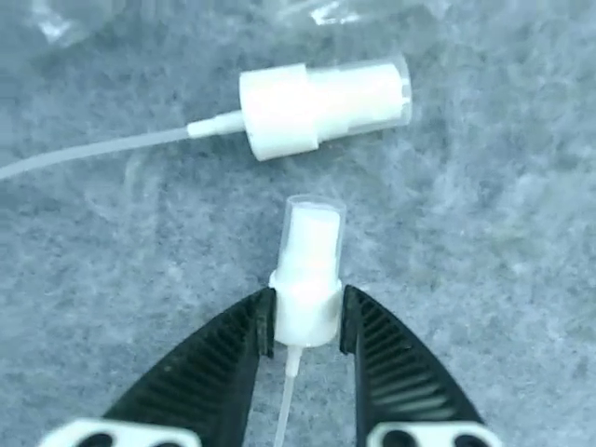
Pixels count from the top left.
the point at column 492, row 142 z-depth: 11.8 centimeters
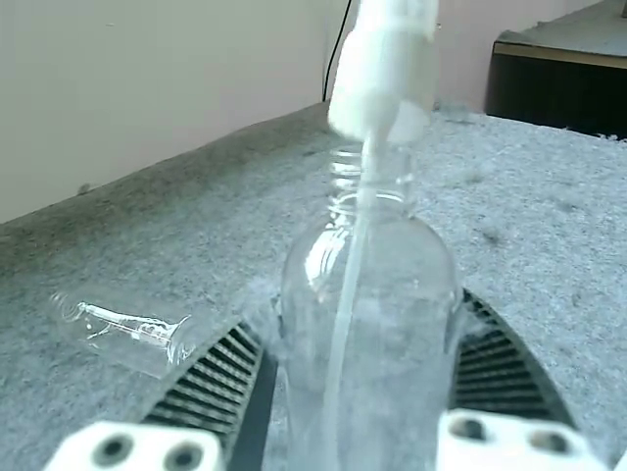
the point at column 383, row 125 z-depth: 10.8 centimeters
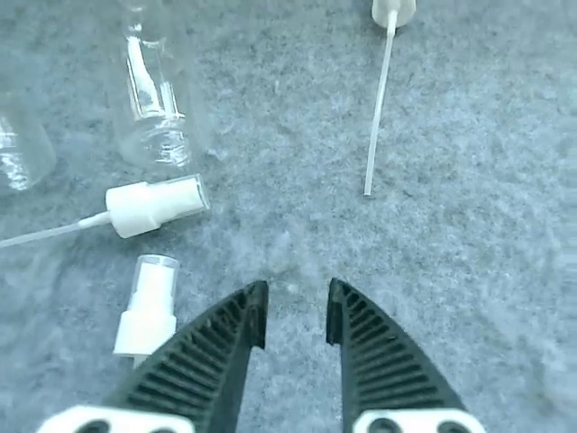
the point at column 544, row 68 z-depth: 21.6 centimeters
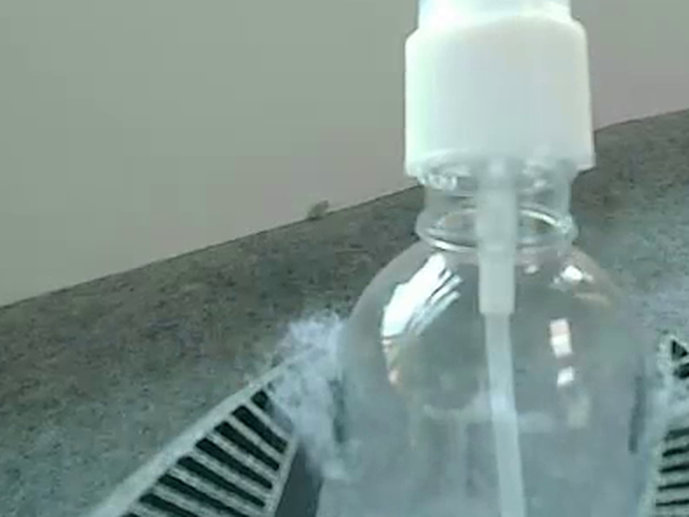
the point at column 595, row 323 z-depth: 10.1 centimeters
